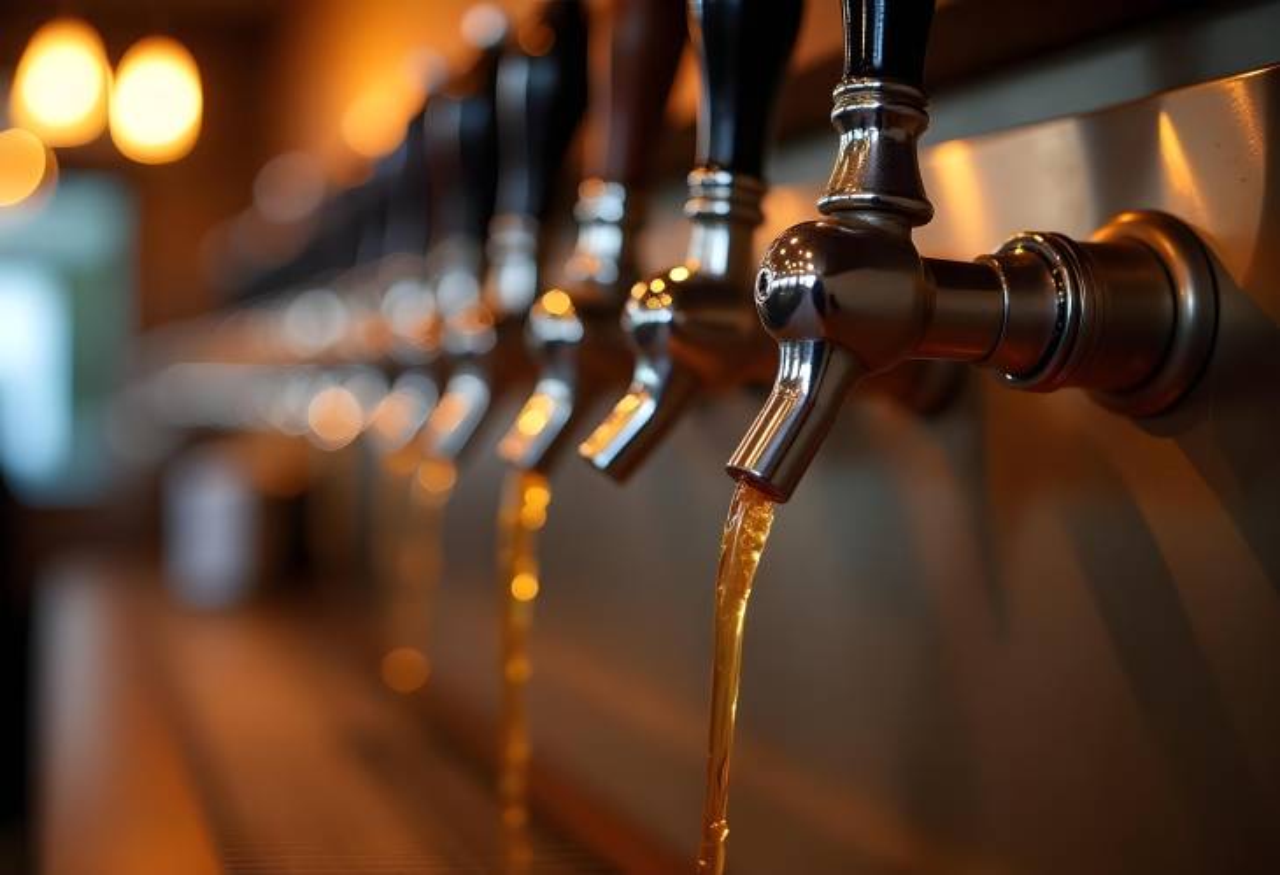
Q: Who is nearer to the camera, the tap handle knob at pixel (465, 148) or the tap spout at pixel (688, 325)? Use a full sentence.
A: Of the tap handle knob at pixel (465, 148) and the tap spout at pixel (688, 325), the shallower in depth is the tap spout.
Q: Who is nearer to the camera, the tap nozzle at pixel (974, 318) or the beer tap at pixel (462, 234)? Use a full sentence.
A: Of the tap nozzle at pixel (974, 318) and the beer tap at pixel (462, 234), the shallower in depth is the tap nozzle.
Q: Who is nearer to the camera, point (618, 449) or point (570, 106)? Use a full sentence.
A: Of point (618, 449) and point (570, 106), the shallower in depth is point (618, 449).
